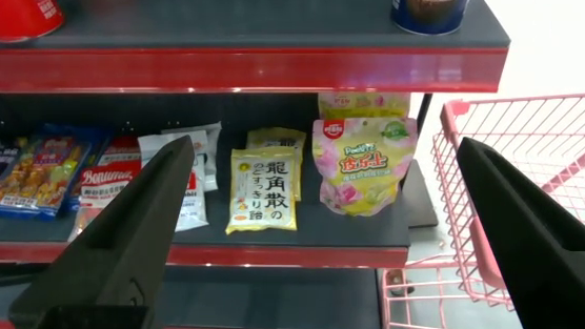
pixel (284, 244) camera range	64.3 cm
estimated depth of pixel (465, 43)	28.8 cm
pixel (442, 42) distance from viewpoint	29.0 cm
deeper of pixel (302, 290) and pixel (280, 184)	pixel (302, 290)
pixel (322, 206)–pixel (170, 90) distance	44.3 cm
